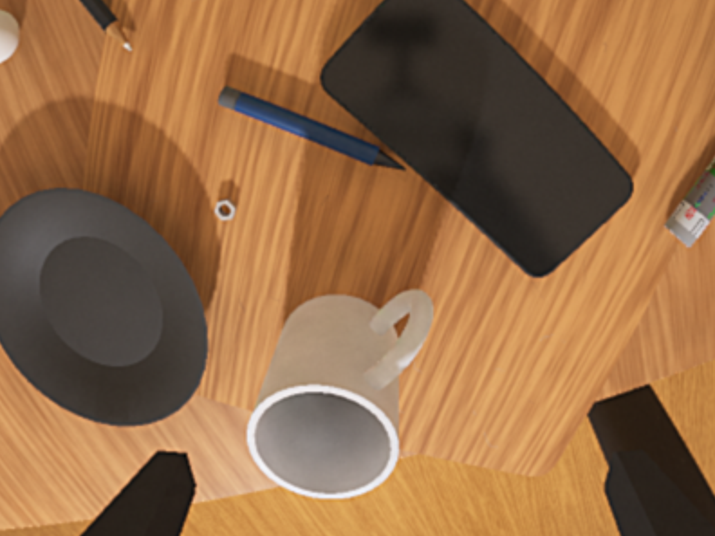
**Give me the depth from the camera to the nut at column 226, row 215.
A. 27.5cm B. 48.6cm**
A. 27.5cm

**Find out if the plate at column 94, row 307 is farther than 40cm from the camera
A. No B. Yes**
A. No

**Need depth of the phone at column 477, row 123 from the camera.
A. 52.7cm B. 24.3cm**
B. 24.3cm

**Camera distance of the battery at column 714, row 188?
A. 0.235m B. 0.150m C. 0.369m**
A. 0.235m

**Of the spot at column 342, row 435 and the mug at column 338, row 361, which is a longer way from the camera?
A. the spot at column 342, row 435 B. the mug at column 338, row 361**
A. the spot at column 342, row 435

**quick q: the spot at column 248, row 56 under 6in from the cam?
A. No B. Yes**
A. No

